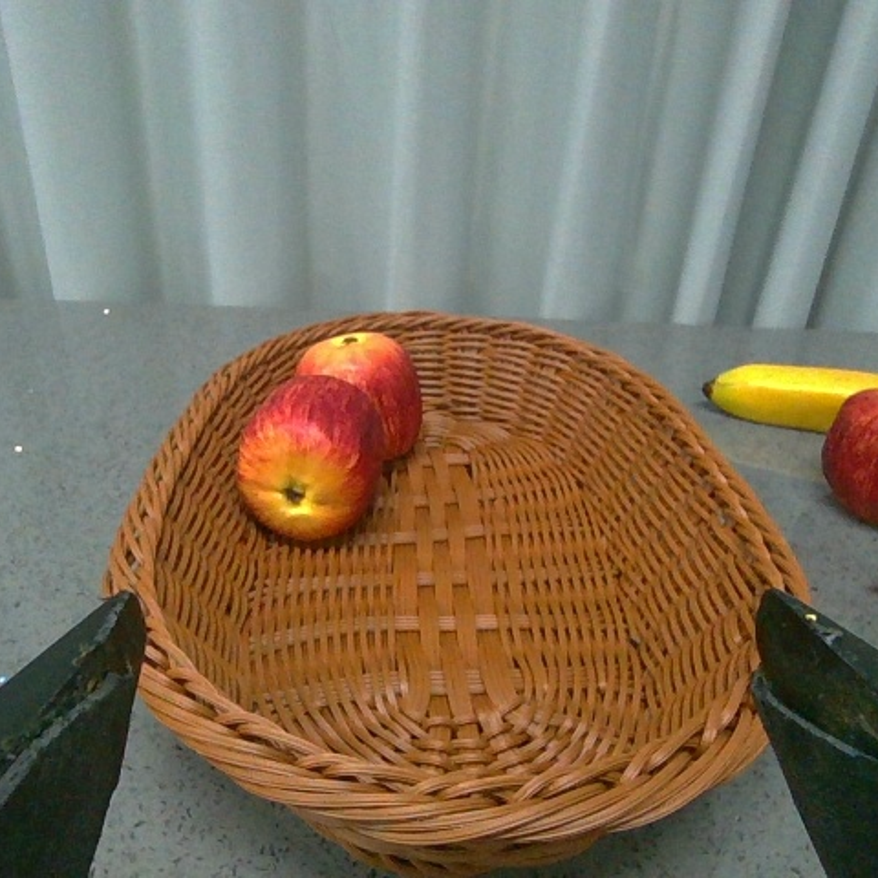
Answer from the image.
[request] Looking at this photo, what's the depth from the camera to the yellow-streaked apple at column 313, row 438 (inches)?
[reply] 12 inches
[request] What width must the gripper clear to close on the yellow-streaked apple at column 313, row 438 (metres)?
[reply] 0.06 metres
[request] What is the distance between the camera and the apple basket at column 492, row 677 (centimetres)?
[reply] 27 centimetres
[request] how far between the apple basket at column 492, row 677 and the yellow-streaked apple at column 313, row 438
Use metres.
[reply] 0.12 metres
